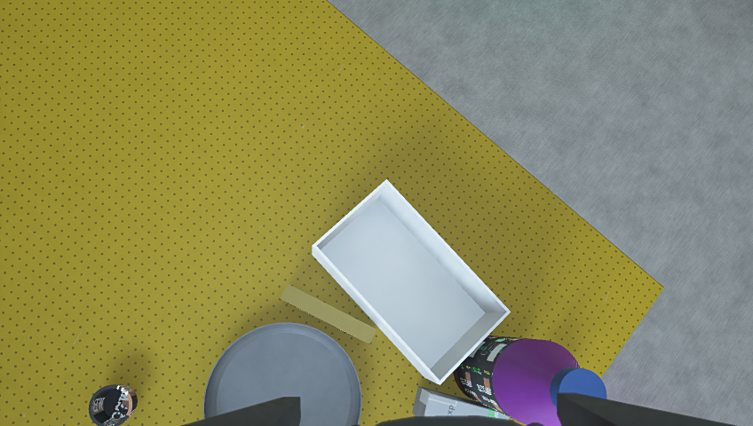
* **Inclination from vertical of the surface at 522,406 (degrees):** 24
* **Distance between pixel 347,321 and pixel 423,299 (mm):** 78
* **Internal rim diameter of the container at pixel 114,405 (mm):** 29
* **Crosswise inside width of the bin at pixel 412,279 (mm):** 81
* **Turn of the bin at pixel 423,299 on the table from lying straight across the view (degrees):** 47
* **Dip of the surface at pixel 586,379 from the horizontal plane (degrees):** 0
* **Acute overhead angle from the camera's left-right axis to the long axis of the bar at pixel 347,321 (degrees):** 27
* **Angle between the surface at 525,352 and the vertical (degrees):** 24
